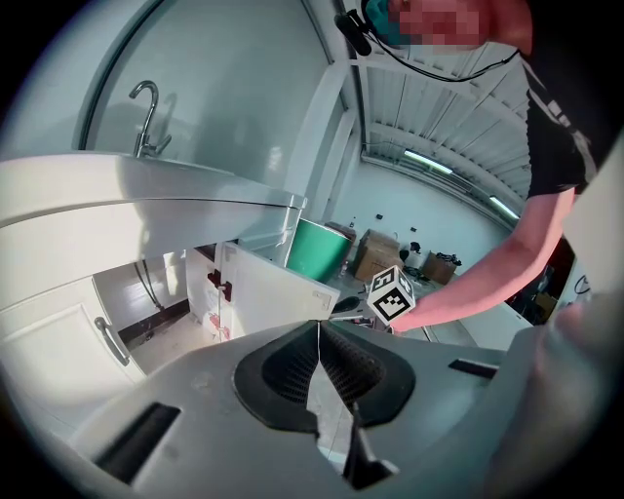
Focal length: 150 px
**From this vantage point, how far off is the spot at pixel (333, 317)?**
308 mm.

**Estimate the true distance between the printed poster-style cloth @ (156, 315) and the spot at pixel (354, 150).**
Printed poster-style cloth not visible.

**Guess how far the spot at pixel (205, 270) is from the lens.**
367 mm.

